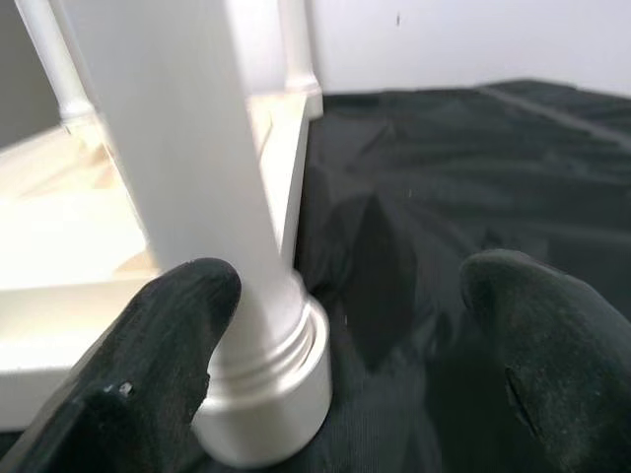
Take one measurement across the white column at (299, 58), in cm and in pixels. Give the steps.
Real span ≈ 3.4 cm
Opposite edges: (285, 61), (311, 56)
Span in pixels = sqrt((311 - 285)^2 + (61 - 56)^2) = 26 px
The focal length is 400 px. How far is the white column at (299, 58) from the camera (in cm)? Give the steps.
Depth = focal length * real span / span in pixels = 400 * 3.4 / 26 = 52.3 cm
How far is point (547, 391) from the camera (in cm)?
6.8
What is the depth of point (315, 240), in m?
0.267
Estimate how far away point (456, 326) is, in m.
0.186
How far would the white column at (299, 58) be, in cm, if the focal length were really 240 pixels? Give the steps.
Depth = focal length * real span / span in pixels = 240 * 3.4 / 26 = 31.4 cm
